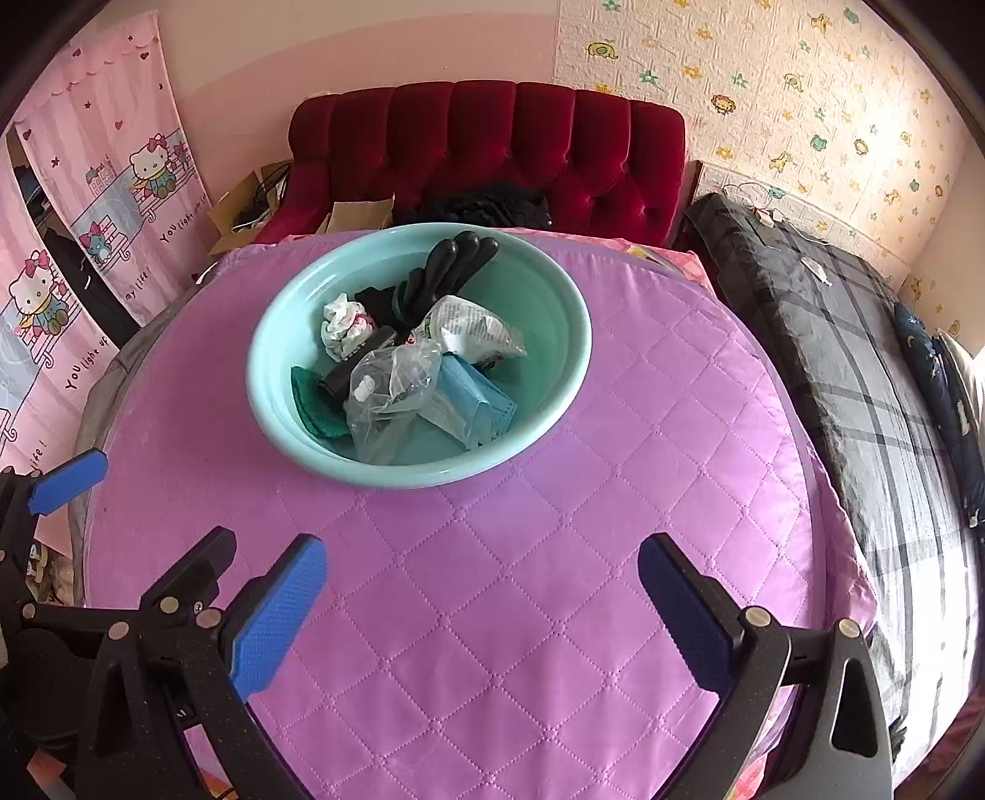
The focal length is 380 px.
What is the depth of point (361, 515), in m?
0.294
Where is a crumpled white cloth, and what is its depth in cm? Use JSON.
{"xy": [342, 324], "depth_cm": 32.8}
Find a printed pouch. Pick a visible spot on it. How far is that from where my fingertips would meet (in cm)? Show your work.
Where the fingertips would meet: at (489, 531), depth ≈ 12.9 cm
Printed pouch: at (470, 328), depth ≈ 30.0 cm
Ahead = object depth - fingertip depth = 30.0 - 12.9 = 17.1 cm
Right of the fingertips ≈ -1.4 cm
Down from the fingertips ≈ -11.6 cm
Straight-line distance = √(ahead² + right² + down²) = √(17.1² + (-1.4)² + (-11.6)²) = 20.7 cm
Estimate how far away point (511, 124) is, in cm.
83.2
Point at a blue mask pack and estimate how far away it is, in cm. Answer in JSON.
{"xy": [481, 400], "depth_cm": 25.3}
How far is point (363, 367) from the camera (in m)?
0.274
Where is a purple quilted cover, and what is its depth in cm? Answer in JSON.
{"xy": [492, 615], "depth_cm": 25.3}
